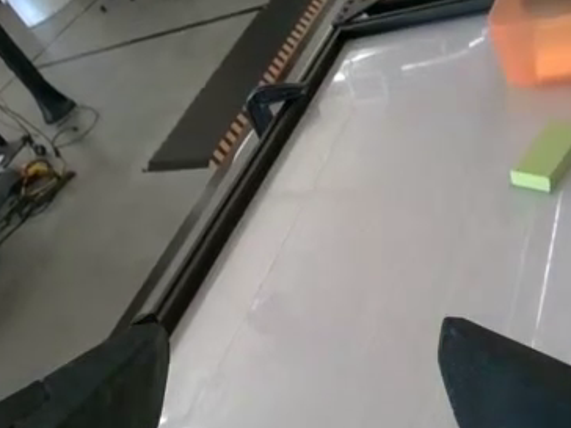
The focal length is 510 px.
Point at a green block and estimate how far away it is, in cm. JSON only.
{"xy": [554, 151], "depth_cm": 37.7}
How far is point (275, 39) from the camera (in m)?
2.675
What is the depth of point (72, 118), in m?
3.335
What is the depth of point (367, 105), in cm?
54.3
